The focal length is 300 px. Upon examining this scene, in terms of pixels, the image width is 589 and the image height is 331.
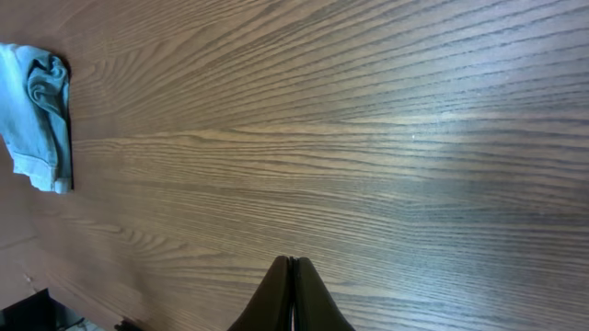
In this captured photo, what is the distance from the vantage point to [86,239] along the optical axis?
0.627 metres

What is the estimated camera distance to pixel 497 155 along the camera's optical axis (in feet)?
0.716

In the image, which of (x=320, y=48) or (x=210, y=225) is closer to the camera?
(x=320, y=48)

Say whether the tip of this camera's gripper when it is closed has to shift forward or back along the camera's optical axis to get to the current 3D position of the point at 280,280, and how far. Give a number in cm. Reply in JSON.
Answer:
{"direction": "back", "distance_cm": 2.1}

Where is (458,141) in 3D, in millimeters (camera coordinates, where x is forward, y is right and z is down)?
(230, 129, -18)

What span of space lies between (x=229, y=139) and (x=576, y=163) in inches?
12.21

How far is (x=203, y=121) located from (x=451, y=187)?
28.5cm

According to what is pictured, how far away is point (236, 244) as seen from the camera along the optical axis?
0.383 m

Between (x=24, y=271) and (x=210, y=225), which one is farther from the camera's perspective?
(x=24, y=271)

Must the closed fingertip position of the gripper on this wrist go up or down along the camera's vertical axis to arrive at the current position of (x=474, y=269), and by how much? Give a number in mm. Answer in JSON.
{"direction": "down", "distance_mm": 51}

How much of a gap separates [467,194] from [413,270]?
0.085 m

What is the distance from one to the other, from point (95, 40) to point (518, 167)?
0.584 meters

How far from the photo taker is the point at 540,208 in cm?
21.0

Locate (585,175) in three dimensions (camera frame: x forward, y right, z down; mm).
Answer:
(195, 193, 7)

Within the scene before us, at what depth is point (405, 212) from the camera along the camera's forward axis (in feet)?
0.860

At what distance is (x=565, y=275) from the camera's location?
210 mm

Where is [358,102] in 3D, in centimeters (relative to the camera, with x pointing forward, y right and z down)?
(26.7, 5.9, -5.5)

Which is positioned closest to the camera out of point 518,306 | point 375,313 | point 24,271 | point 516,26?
point 516,26

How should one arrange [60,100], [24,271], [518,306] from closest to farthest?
[518,306] → [60,100] → [24,271]

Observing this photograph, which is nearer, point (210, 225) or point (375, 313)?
point (375, 313)

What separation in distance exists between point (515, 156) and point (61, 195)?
2.671 feet

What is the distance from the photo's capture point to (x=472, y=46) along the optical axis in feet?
0.704

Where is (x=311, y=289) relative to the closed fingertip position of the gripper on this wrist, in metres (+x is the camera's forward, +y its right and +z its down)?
(-0.025, 0.005, -0.006)

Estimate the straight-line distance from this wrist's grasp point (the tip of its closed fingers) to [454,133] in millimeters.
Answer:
195

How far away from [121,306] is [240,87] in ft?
1.761

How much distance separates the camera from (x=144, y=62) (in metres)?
0.419

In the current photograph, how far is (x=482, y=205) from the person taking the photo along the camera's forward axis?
229 millimetres
